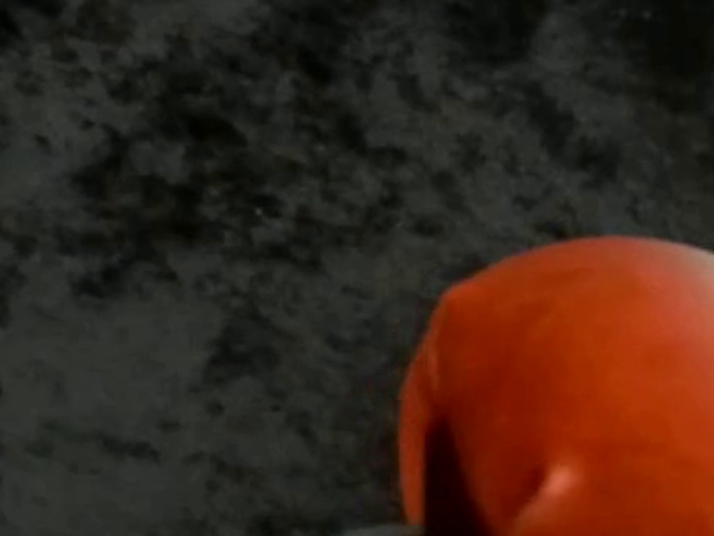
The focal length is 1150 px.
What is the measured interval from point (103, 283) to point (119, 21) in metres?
0.044

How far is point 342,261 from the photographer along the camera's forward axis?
194 millimetres

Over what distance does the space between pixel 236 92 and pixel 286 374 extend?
0.157 ft

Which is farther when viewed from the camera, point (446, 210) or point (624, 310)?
point (446, 210)

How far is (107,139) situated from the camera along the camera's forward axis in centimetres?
19.9

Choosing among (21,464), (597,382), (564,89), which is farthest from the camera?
(21,464)

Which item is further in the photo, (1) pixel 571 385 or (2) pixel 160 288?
(2) pixel 160 288

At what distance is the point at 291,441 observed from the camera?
198 millimetres

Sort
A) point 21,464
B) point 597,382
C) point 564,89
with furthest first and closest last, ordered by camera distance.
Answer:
1. point 21,464
2. point 564,89
3. point 597,382

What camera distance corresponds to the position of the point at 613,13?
18.2 centimetres

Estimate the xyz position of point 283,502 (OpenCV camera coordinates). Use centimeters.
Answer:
(-1.3, 4.1, 19.9)

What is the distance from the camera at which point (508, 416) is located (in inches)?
5.33

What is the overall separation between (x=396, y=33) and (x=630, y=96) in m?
0.039

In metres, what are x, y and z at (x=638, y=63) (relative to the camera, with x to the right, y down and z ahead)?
(0.045, -0.032, 0.182)

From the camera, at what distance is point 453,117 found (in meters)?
0.188

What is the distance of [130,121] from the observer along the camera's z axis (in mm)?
198

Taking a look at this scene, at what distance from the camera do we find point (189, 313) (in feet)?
0.654

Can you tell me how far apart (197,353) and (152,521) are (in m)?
0.032

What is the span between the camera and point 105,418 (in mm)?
204

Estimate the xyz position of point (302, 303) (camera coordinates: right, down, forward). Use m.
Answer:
(-0.009, 0.006, 0.196)

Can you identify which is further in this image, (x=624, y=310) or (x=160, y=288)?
(x=160, y=288)

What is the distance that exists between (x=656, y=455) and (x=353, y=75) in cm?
9.1

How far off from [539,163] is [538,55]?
0.017 metres
